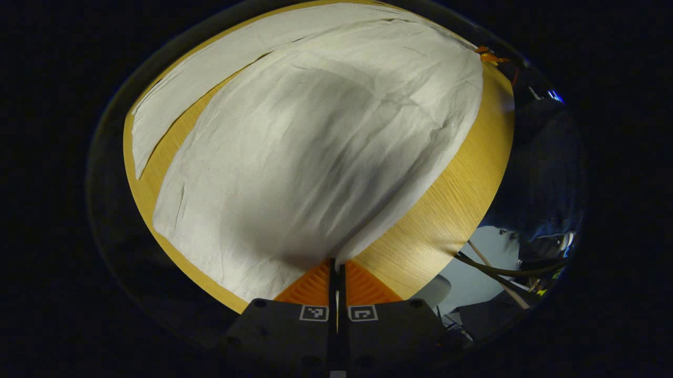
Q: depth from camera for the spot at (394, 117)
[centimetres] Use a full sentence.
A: From where the picture was taken, the spot at (394, 117) is about 12.3 centimeters away.
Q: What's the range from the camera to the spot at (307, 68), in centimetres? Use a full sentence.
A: The distance between the lens and the spot at (307, 68) is 11.5 centimeters.
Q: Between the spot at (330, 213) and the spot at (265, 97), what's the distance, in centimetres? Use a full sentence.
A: The distance from the spot at (330, 213) to the spot at (265, 97) is 12.5 centimeters.
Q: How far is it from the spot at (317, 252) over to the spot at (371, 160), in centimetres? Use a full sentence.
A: A string stretched from the spot at (317, 252) to the spot at (371, 160) would measure 9.3 centimeters.
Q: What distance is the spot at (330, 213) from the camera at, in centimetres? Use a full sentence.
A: Judging by eye, the spot at (330, 213) is 12.6 centimeters from the camera.
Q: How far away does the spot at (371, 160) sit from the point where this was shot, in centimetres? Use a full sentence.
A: From the lens, the spot at (371, 160) is about 12.5 centimeters away.
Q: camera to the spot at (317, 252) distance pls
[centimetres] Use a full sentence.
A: Seen from the camera, the spot at (317, 252) lies at a depth of 12.7 centimeters.
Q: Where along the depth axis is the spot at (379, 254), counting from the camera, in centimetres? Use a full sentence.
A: From the lens, the spot at (379, 254) is about 13.1 centimeters away.
